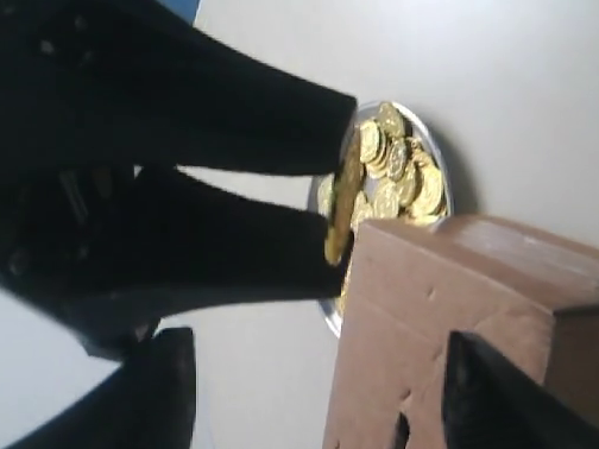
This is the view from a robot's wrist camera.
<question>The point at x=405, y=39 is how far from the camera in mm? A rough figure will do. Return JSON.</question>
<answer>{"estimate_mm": 465}</answer>
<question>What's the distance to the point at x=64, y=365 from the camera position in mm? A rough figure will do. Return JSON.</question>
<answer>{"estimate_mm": 832}</answer>
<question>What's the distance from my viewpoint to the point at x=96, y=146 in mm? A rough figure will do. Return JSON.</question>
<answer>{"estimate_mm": 143}</answer>
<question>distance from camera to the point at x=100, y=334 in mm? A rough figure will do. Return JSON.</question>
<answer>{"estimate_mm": 179}</answer>
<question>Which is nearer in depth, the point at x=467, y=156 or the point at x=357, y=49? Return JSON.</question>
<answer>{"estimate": "point at x=467, y=156"}</answer>
